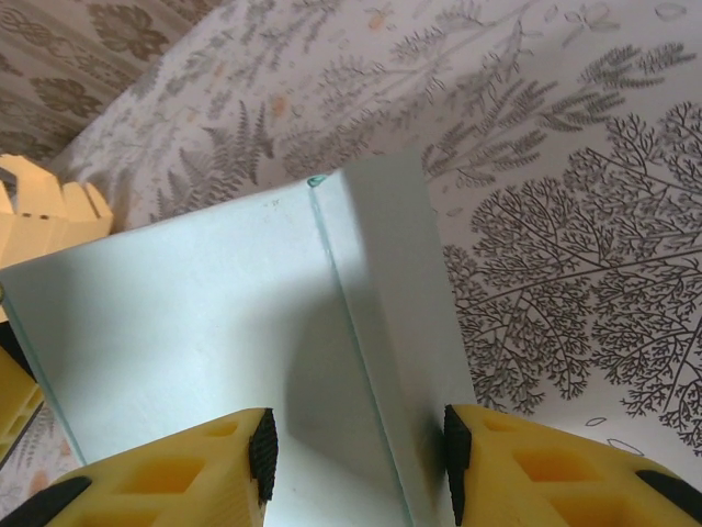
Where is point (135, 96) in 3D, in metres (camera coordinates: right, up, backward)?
(-0.219, 0.167, -0.425)

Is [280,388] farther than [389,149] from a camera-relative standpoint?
No

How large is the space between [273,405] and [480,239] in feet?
0.341

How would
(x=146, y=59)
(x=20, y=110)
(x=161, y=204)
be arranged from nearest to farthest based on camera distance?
(x=161, y=204), (x=146, y=59), (x=20, y=110)

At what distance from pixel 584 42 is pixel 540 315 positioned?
0.107m

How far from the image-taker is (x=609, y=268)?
0.458 feet

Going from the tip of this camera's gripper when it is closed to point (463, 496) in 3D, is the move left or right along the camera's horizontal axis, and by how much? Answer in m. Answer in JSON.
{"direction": "right", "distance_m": 0.019}

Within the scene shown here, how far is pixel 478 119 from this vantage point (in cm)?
18.3

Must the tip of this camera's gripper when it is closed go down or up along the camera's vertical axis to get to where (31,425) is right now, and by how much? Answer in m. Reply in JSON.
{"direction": "down", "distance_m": 0.112}

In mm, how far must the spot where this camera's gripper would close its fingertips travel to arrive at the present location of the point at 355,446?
7

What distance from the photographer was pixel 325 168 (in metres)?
0.233

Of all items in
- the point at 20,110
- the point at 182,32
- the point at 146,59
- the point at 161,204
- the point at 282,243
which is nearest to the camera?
the point at 282,243

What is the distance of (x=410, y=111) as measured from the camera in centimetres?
20.6

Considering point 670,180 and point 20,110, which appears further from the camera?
point 20,110

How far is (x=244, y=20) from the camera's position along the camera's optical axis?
328 millimetres

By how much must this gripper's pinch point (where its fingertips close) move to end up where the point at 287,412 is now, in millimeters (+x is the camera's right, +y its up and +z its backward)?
(-17, -1, -12)

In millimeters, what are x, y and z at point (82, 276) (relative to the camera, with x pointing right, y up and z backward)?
(-82, -4, -128)

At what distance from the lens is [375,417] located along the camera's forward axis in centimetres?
9.2

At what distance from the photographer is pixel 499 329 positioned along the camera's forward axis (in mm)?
156

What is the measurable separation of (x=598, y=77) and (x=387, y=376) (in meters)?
0.141

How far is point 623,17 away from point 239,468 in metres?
0.192

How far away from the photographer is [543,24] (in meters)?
0.175

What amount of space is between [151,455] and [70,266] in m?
0.086

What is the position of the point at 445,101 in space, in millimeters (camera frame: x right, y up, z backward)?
(42, 74, -195)

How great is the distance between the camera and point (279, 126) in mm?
267

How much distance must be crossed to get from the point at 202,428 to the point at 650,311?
0.429 feet

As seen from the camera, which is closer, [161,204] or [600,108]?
[600,108]
